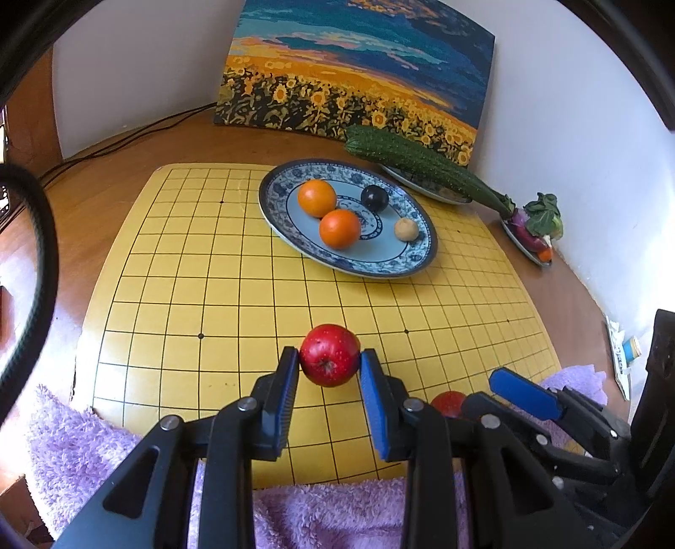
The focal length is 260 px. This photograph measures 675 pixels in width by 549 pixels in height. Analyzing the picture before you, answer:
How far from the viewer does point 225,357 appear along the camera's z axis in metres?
0.14

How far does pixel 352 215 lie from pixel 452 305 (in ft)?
0.39

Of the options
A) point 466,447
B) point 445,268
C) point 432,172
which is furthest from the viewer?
point 432,172

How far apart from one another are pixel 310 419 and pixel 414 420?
76 millimetres

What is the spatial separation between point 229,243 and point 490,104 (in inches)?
25.07

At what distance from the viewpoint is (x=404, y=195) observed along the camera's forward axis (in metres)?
0.28

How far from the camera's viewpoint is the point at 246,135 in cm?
33.1

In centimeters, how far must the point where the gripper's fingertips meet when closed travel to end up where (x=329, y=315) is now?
4.7

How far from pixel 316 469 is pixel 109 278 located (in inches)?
7.43

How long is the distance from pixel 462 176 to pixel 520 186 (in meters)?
0.31

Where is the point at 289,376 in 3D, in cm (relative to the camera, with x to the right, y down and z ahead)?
(-1.4, 3.5, 9.6)

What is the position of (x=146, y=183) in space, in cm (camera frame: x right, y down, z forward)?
(-19.2, -11.1, 21.0)

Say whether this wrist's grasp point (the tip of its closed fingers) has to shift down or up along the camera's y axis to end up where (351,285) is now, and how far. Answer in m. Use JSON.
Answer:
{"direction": "up", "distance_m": 0.037}

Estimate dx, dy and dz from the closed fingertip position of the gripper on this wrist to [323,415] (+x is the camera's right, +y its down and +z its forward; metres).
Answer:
(-0.001, 0.037, 0.002)

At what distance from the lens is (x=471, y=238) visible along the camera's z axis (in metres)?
0.30

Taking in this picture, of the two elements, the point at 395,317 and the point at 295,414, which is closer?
the point at 295,414

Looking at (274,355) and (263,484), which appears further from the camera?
(274,355)

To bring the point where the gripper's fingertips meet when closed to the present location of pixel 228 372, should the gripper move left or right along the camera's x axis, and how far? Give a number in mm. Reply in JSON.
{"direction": "left", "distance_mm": 55}

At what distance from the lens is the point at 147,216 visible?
0.606 ft

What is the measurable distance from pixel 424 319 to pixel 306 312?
0.10 metres

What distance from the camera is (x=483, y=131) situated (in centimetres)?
44.7

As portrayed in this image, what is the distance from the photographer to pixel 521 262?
1.065 feet

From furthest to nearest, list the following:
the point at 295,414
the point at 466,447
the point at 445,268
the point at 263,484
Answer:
1. the point at 445,268
2. the point at 295,414
3. the point at 263,484
4. the point at 466,447

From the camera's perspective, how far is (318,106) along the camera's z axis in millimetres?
348

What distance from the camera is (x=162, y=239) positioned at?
17.5 centimetres

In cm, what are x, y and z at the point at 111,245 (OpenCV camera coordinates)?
(-18.2, -3.6, 16.0)

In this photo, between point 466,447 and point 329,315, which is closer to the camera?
point 466,447
